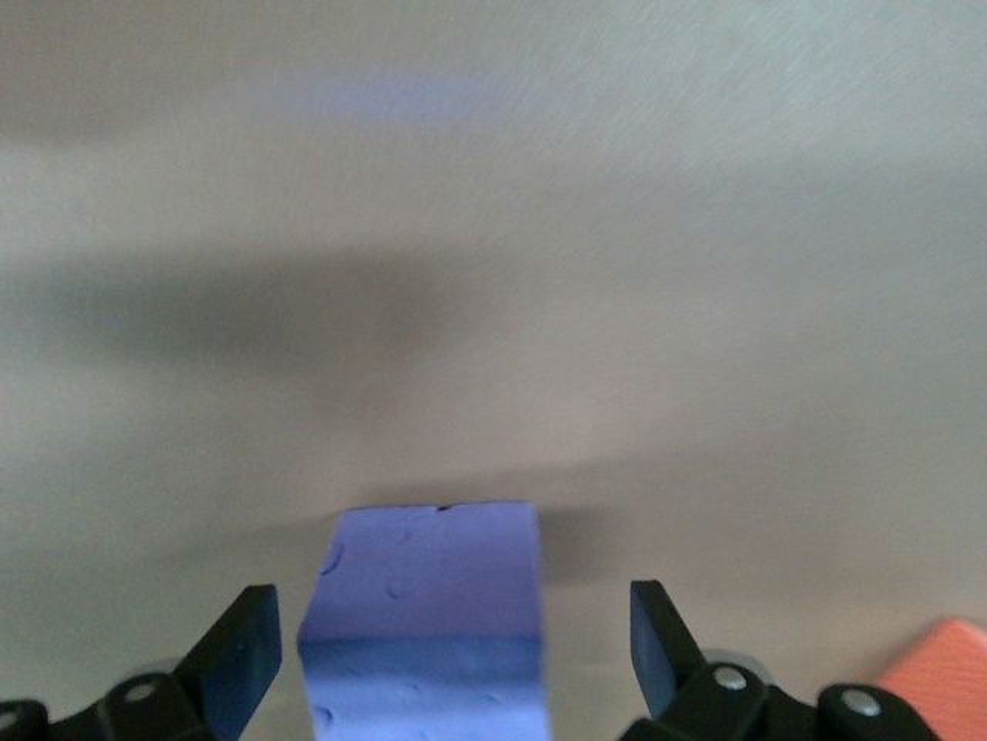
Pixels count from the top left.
If the wrist camera were aimed at the orange block located at (941, 678), which way should it pan to aim at the light blue block located at (420, 636), left or right? -> left
Dragging both straight at the camera, does the light blue block located at (420, 636) reach it before the orange block located at (941, 678)? -> yes
To swap the orange block located at (941, 678) and the light blue block located at (420, 636), which way should someone at the camera slide the orange block located at (941, 678), right or left? -> left
